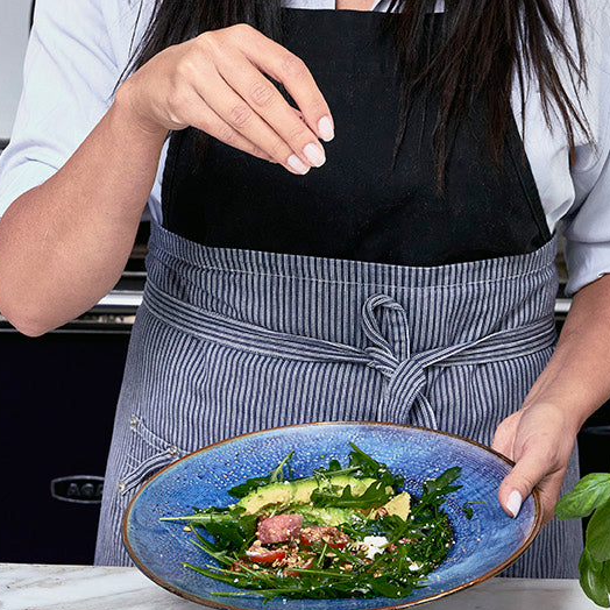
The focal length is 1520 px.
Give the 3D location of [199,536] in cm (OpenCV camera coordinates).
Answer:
(-7, 16, 106)

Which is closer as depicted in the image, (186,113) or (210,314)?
(186,113)

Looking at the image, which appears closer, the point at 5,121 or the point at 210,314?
the point at 210,314

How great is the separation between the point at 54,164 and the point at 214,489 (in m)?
0.34

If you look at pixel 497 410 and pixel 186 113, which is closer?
pixel 186 113

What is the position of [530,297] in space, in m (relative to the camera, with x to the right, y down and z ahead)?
(0.20, -0.01, 1.39)

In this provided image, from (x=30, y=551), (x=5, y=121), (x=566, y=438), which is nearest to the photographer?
(x=566, y=438)

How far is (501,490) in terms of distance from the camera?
1047mm

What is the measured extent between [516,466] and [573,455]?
14.6 inches

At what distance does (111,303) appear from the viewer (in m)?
1.87

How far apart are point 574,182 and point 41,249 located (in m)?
0.51

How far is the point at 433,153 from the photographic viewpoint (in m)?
1.32

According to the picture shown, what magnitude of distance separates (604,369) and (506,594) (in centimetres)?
25

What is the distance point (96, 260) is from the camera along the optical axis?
119 centimetres

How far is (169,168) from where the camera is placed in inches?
52.5

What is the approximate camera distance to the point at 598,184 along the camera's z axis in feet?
4.63

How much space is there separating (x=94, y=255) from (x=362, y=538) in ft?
1.03

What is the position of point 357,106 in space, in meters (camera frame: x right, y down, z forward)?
(0.05, -0.17, 1.33)

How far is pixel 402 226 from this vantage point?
134 cm

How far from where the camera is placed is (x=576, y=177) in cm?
141

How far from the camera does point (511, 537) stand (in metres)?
1.02

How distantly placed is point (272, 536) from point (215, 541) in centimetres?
4

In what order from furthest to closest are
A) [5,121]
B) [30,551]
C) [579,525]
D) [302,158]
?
[5,121], [30,551], [579,525], [302,158]
